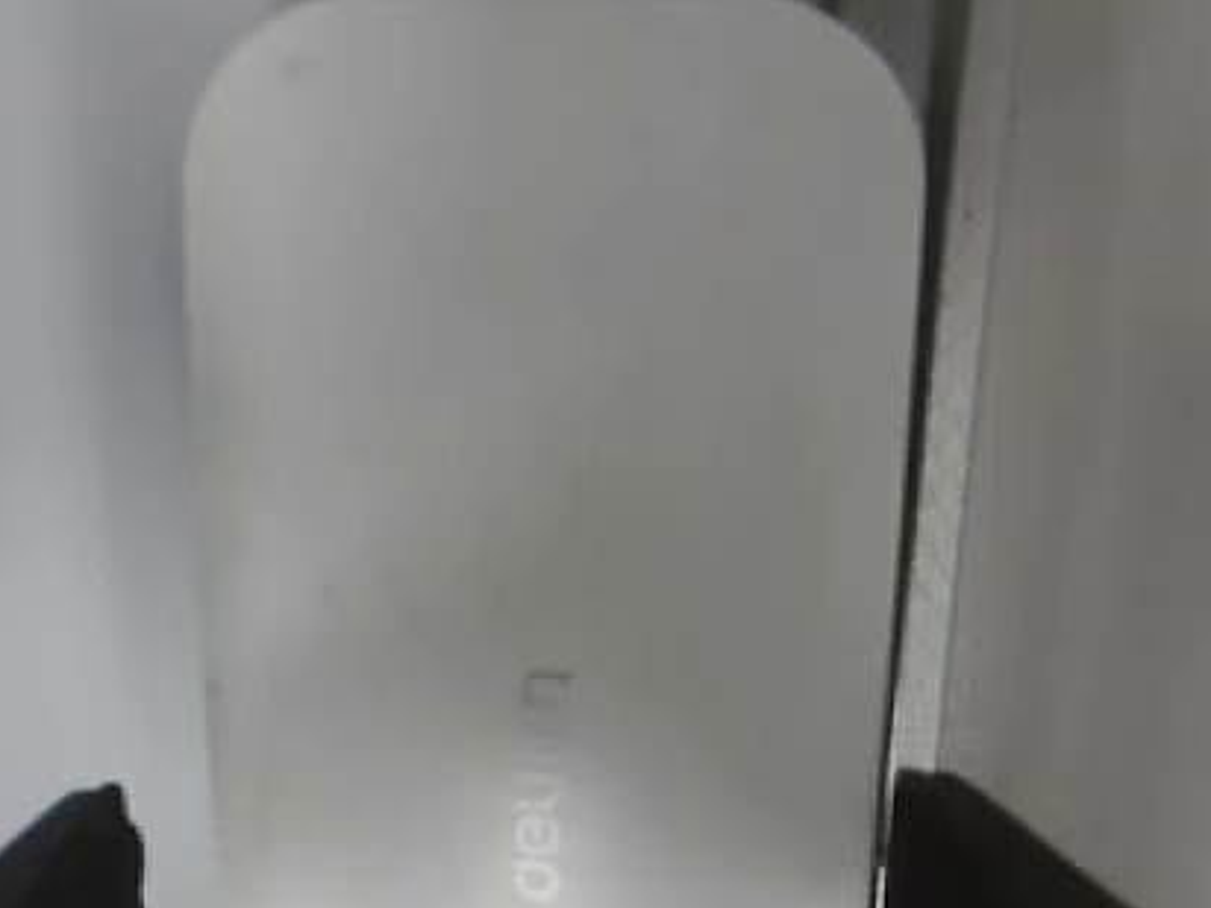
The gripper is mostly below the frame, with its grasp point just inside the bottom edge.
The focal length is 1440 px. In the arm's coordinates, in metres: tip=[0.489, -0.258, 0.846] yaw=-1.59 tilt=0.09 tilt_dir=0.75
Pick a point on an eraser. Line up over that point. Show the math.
Eraser: pixel (557, 636)
Going straight down, the gripper lands at: (508, 813)
Gap right in the picture ≈ 0.005 m
Gap up in the picture ≈ 0.017 m
Picture right, in the arm's axes = (cos(yaw), sin(yaw)) = (cos(-1.59), sin(-1.59)) = (-0.019, -1.000)
Picture up, in the arm's axes = (-sin(yaw), cos(yaw)) = (1.000, -0.019)
Move = gap right · picture right + gap up · picture up = 0.005 · (-0.019, -1.000) + 0.017 · (1.000, -0.019) = (0.017, -0.005) m
Target = tip + move = (0.489, -0.258) + (0.017, -0.005) = (0.506, -0.263) m
Distance to move = √(0.017² + (-0.005)²) = 0.018 m
Already lined up (within 0.02 m)? 0.018 < 0.02, so yes
